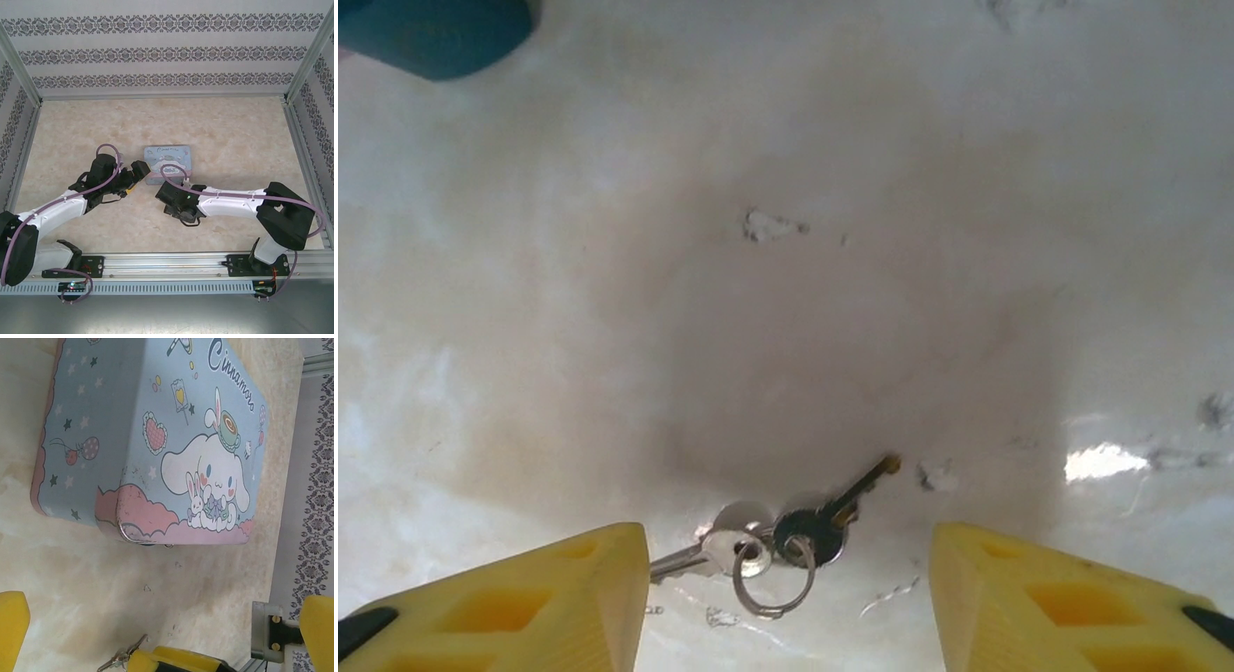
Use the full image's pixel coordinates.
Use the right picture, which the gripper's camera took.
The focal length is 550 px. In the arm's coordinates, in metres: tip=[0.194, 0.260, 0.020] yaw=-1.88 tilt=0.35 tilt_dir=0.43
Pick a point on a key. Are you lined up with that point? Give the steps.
Key: at (812, 527)
Going straight down, the gripper lands at: (805, 513)
Gap right in the image ≈ 0.001 m
Gap up in the image ≈ -0.003 m
Image right, in the arm's axes = (cos(yaw), sin(yaw)) = (cos(-1.88), sin(-1.88)) = (-0.304, -0.953)
Image up, in the arm's axes = (-sin(yaw), cos(yaw)) = (0.953, -0.304)
Move = gap right × image right + gap up × image up = 0.001 × (-0.304, -0.953) + (-0.003) × (0.953, -0.304) = (-0.003, 0.000) m
Goal = tip + move = (0.194, 0.260) + (-0.003, 0.000) = (0.191, 0.260) m
Distance to move = √((-0.003)² + 0.000²) = 0.003 m
Lined up (within 0.02 m)? 0.003 < 0.02, so yes
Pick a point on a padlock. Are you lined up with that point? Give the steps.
Padlock: at (429, 31)
Going straight down, the gripper lands at: (805, 513)
Gap right in the image ≈ -0.060 m
Gap up in the image ≈ 0.085 m
Image right, in the arm's axes = (cos(yaw), sin(yaw)) = (cos(-1.88), sin(-1.88)) = (-0.304, -0.953)
Image up, in the arm's axes = (-sin(yaw), cos(yaw)) = (0.953, -0.304)
Move = gap right × image right + gap up × image up = -0.060 × (-0.304, -0.953) + 0.085 × (0.953, -0.304) = (0.099, 0.031) m
Goal = tip + move = (0.194, 0.260) + (0.099, 0.031) = (0.293, 0.291) m
Distance to move = √(0.099² + 0.031²) = 0.104 m
Lined up (within 0.02 m)? 0.104 ≥ 0.02, so no
